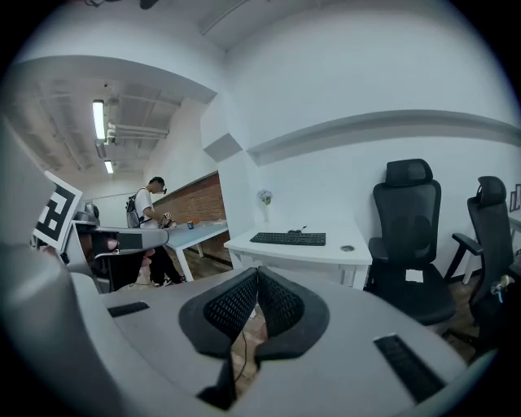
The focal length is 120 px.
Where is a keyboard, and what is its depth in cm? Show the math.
Position in the image: (287, 239)
Edges: (251, 238), (325, 239)
Span in the image = sqrt((325 - 251)^2 + (239 - 238)^2) = 74 px
True span ≈ 43.1 cm
Distance = focal length * true span / span in the image = 120 * 43.1 / 74 = 69.9 cm
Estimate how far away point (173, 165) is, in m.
2.07
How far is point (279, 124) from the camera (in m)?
0.86
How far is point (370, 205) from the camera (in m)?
0.74
